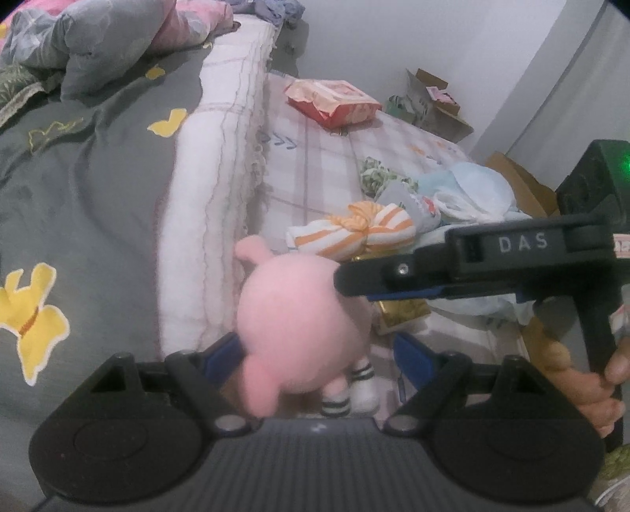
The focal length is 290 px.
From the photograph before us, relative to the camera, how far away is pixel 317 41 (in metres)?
1.49

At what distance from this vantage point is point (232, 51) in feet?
1.56

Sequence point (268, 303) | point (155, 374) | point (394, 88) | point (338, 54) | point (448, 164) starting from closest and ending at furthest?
point (155, 374) → point (268, 303) → point (448, 164) → point (338, 54) → point (394, 88)

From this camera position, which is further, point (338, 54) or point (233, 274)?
point (338, 54)

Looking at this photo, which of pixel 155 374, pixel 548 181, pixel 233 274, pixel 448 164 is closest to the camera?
pixel 155 374

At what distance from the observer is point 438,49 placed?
1.52m

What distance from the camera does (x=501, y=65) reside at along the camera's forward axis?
1247 millimetres

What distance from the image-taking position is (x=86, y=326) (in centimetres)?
10.8

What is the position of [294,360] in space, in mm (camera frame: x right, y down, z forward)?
(-13, 47, 144)

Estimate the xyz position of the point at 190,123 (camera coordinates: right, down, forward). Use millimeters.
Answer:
(-126, -141, 240)

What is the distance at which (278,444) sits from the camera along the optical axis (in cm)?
5.2

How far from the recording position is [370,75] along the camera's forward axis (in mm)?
1703

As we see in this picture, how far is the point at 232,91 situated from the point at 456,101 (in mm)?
1990

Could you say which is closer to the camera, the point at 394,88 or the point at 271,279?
the point at 271,279

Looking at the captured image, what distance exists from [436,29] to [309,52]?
2.987 ft

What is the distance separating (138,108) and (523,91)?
193.2 cm

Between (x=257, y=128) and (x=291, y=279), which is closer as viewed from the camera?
(x=291, y=279)

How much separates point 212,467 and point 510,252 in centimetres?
11.3

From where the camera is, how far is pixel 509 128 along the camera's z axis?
1431 millimetres

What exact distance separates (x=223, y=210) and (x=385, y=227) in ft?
0.51

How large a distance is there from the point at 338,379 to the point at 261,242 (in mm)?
102

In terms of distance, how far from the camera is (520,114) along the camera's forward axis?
133.2 cm

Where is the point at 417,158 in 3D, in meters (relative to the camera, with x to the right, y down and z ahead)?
(0.193, -0.219, 0.532)
